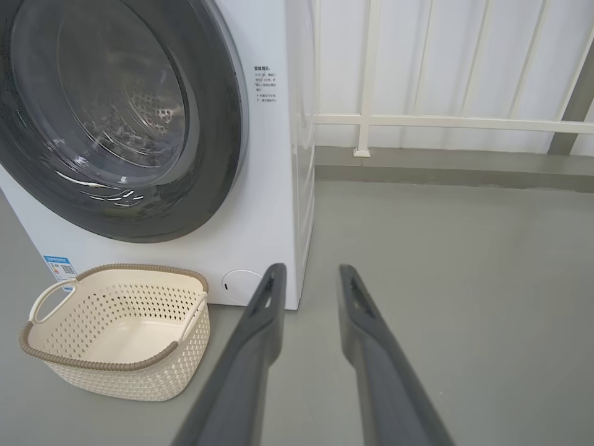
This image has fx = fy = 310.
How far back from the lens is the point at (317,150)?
127.5 centimeters
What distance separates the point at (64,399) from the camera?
50.9 centimeters
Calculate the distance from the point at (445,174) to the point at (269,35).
98.8 centimeters
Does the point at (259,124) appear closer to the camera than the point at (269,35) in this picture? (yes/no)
no
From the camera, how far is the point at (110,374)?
41.8 centimeters
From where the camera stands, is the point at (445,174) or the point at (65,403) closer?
the point at (65,403)
